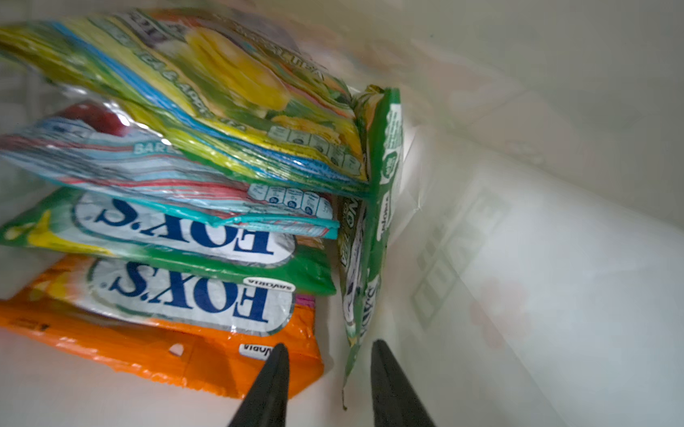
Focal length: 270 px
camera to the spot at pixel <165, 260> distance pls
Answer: 11.6 centimetres.
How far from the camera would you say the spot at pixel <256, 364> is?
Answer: 13.3 centimetres.
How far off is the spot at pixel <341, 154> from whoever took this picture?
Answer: 12.6 centimetres.
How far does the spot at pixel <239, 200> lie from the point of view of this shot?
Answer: 11.6 centimetres.
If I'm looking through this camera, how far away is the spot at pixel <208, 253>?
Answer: 12.3 centimetres.
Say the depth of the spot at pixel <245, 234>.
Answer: 12.8 centimetres.
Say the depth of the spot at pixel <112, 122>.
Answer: 11.1 centimetres.
